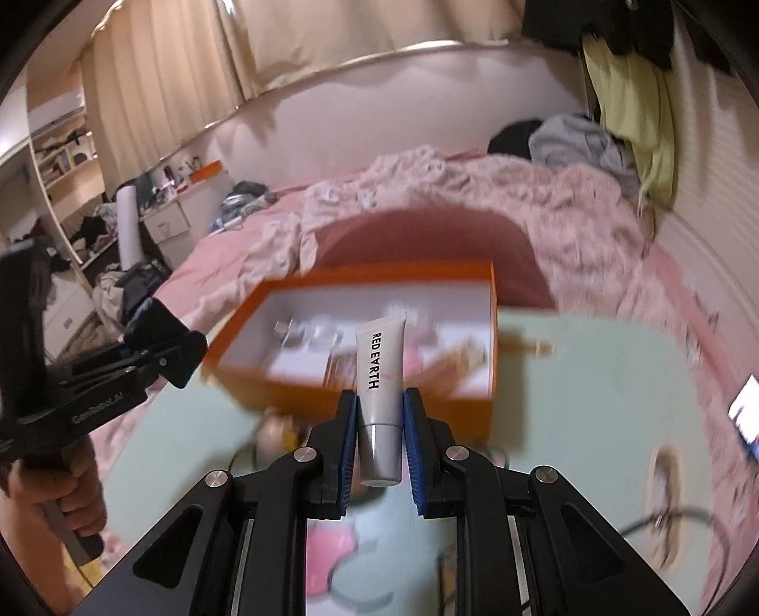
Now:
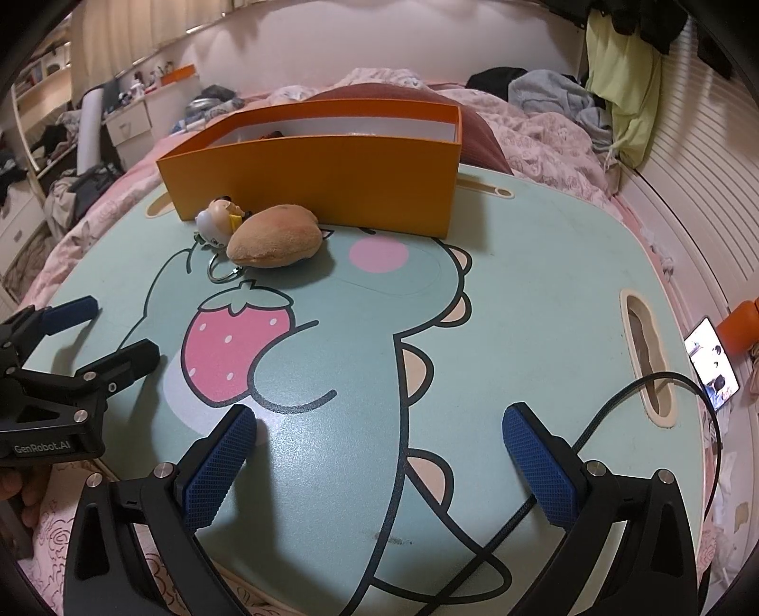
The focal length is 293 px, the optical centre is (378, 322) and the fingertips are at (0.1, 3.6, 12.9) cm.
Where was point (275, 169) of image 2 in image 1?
[319, 402]
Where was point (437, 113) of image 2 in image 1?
[469, 279]
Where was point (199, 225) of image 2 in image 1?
[259, 442]
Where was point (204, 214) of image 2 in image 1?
[263, 435]
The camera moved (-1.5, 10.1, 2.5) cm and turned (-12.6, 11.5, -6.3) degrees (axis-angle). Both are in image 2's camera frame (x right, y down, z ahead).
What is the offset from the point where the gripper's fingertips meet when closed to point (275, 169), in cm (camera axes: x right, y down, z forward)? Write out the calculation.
In image 1: (319, 402)
Lens distortion: too large to triangulate
Depth ≈ 15.8 cm
Right of the camera ≈ -6.5 cm
Down from the camera ≈ -9.6 cm
From the fingertips = (right, down, depth) - fingertips = (-6.5, -9.6, 15.8) - (0.1, 3.6, 12.9) = (-6.6, -13.2, 2.9) cm
If I closed now, would that point be between the fingertips? no
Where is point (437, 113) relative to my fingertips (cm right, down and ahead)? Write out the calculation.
In image 1: (469, 279)
Lens distortion: too large to triangulate
Depth ≈ 20.7 cm
Right of the camera ≈ 5.2 cm
Down from the camera ≈ -18.5 cm
From the fingertips = (right, down, depth) - fingertips = (5.2, -18.5, 20.7) - (0.1, 3.6, 12.9) = (5.1, -22.1, 7.8) cm
If I closed now, would that point be between the fingertips? no
